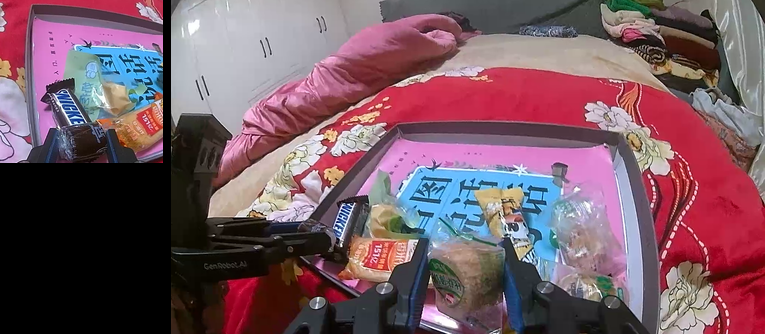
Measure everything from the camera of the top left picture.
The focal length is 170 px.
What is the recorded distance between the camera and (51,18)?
23.9 centimetres

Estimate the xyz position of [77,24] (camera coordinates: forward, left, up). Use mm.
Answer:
(255, 6, 90)

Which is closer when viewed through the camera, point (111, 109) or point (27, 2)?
point (111, 109)

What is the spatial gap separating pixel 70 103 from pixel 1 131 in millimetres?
69

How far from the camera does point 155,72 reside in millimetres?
239

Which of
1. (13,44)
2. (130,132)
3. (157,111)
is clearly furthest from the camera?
(13,44)

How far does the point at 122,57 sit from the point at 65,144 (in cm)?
17.0

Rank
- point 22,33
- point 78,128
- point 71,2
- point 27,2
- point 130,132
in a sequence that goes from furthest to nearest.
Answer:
point 71,2
point 27,2
point 22,33
point 130,132
point 78,128

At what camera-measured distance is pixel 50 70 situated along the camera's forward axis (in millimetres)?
188

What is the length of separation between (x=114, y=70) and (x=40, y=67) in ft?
0.315

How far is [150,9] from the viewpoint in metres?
0.442

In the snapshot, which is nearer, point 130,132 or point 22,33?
point 130,132

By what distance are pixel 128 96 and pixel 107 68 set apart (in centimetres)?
6.7

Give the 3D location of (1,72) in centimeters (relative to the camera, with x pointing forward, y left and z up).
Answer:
(15.0, 7.9, 1.0)

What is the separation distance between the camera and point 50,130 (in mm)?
110

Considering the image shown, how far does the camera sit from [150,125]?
147 mm

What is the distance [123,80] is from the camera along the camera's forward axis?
211 millimetres

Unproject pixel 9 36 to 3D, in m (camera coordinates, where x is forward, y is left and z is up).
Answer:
(0.197, 0.093, 0.059)

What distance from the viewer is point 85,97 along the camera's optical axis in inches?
6.56

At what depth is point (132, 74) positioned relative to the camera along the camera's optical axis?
22.1cm

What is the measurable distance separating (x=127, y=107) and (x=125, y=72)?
0.247 feet

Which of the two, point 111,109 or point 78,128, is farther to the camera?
point 111,109

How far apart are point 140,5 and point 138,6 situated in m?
0.023
